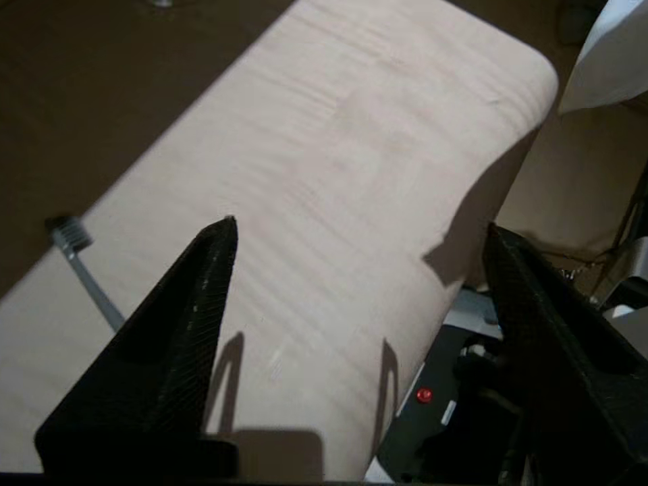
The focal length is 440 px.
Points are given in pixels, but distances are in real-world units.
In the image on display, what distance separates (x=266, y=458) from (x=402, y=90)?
0.250 m

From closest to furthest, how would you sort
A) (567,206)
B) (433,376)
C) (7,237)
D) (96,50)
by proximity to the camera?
(7,237) < (96,50) < (433,376) < (567,206)

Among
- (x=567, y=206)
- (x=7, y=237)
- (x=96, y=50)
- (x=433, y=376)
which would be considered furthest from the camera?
(x=567, y=206)

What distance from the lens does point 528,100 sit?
32.7 centimetres

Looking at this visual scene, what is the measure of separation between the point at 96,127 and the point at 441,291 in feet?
0.770

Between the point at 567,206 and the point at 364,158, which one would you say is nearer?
the point at 364,158

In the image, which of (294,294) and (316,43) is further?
(316,43)

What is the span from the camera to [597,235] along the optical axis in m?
1.169

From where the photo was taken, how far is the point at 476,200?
28.7 cm

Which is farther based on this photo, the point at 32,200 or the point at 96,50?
the point at 96,50

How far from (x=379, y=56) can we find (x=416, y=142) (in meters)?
0.077

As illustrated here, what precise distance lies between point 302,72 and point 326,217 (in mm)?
112

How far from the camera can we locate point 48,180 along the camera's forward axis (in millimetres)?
255

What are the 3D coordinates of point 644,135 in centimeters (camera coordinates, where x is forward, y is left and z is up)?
(131.5, -96.5, 32.4)

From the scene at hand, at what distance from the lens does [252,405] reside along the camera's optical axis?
222 mm

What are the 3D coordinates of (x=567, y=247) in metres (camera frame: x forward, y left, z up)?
(1.139, -0.635, -0.012)

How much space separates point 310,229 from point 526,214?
104.9cm

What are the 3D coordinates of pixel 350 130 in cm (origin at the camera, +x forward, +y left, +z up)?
(29.4, -1.8, 7.5)

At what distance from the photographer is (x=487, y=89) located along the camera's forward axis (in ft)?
1.060

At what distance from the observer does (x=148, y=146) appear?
27.2 centimetres

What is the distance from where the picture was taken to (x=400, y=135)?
0.976 feet

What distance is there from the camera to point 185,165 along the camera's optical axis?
0.884 ft

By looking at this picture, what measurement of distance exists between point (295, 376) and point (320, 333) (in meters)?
0.027
